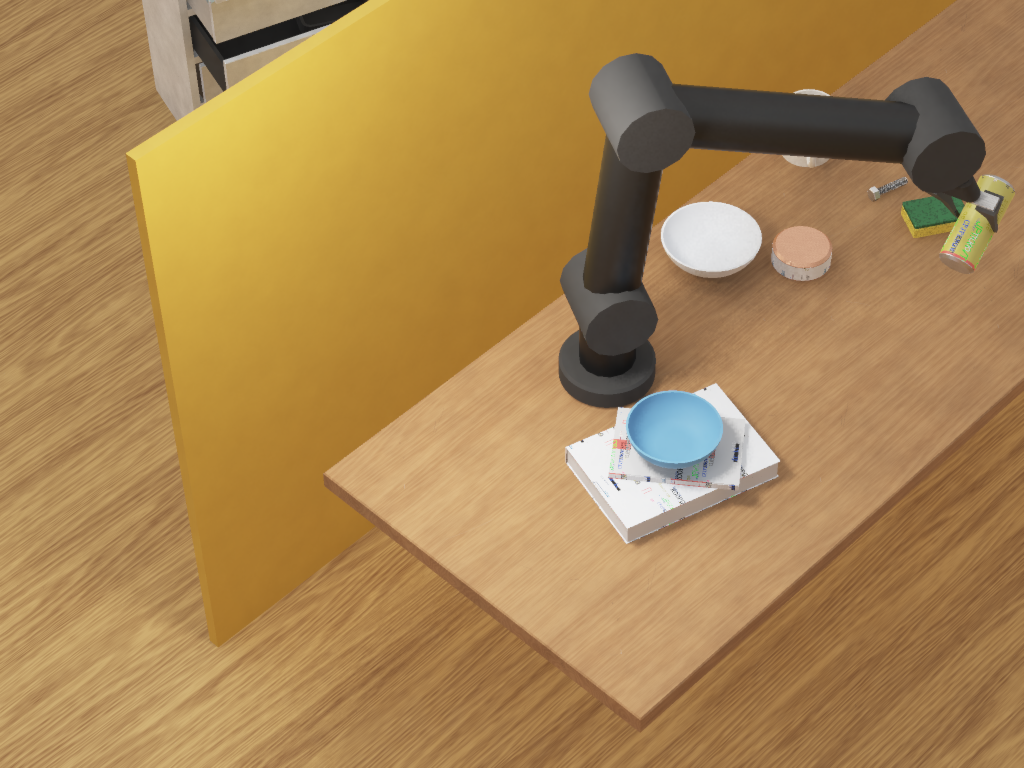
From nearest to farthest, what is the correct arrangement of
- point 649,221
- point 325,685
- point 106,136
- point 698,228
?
point 649,221 → point 698,228 → point 325,685 → point 106,136

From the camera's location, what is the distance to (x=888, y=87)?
374.0 centimetres

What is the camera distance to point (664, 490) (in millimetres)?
3157

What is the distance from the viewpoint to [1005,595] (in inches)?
153.86

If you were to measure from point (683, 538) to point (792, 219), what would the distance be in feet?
2.049

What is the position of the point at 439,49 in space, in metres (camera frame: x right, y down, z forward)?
(-0.103, -0.475, 3.450)

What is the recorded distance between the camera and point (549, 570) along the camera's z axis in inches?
122.45

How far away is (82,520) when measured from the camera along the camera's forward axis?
13.245 ft

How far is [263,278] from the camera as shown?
11.242ft

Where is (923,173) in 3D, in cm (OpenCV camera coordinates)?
(51.9, -26.5, 305.9)

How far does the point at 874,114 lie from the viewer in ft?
9.974

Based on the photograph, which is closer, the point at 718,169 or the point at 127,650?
the point at 127,650

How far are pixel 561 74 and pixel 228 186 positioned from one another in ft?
2.232

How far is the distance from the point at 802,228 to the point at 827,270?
7.2 cm

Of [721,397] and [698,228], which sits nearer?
[721,397]

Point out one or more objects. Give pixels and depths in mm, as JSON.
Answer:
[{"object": "bolt", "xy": [886, 188], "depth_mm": 3567}, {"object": "can", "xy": [801, 253], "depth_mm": 3446}]

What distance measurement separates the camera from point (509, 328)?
400.5 cm

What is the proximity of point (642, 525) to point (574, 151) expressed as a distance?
92.1 cm
